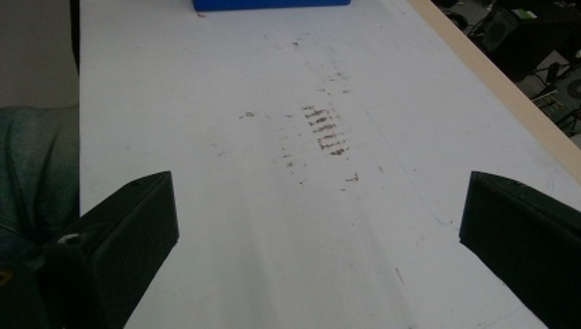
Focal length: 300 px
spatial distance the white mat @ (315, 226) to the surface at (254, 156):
9.0cm.
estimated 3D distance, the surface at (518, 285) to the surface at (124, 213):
9.7cm.
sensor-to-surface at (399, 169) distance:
31.2cm.
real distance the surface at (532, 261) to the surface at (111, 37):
43.0cm.
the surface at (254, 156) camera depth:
29.3cm.
